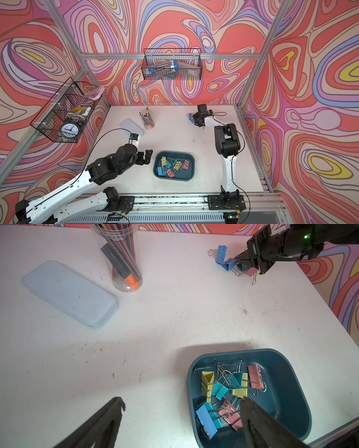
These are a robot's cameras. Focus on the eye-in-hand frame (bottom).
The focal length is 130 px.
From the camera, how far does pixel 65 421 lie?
0.751 ft

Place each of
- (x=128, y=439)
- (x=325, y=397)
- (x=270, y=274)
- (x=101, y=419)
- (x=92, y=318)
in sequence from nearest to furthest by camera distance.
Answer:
(x=101, y=419) < (x=128, y=439) < (x=92, y=318) < (x=325, y=397) < (x=270, y=274)

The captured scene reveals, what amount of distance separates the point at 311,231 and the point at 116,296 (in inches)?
18.30

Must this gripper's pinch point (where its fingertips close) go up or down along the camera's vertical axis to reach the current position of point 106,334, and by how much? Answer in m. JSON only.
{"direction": "up", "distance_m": 0.050}

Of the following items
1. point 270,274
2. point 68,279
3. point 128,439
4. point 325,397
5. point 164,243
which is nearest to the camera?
point 128,439

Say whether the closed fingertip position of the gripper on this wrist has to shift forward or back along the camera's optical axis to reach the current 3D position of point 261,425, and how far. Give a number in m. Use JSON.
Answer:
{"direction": "back", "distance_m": 0.024}

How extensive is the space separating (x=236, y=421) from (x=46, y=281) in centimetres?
51.8

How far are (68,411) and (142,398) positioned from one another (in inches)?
5.29

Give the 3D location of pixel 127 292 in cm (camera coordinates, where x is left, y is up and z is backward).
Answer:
(15.0, 11.2, -35.6)

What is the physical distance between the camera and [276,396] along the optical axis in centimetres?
31.0

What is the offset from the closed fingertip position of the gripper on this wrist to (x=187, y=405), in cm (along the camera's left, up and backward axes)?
(-1.5, -9.6, -17.8)

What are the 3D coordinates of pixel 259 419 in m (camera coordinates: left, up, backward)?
(-0.046, -0.046, -0.073)

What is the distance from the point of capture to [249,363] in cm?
33.0

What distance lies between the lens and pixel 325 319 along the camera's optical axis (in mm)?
458

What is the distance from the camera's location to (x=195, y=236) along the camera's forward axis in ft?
1.696

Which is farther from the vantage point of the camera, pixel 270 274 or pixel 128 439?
pixel 270 274

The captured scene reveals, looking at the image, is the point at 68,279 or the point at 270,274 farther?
the point at 270,274

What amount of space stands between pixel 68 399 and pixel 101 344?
113mm

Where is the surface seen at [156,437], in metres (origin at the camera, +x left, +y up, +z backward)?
(0.045, -0.188, -0.243)

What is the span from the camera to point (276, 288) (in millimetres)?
476

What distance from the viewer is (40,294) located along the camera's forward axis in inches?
11.16

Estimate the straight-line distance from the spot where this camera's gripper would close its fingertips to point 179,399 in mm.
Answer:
199

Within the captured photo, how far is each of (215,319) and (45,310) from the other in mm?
431

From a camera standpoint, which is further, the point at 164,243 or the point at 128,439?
the point at 164,243

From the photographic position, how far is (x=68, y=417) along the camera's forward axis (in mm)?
232

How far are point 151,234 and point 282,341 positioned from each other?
569 mm

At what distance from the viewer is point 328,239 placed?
0.804 feet
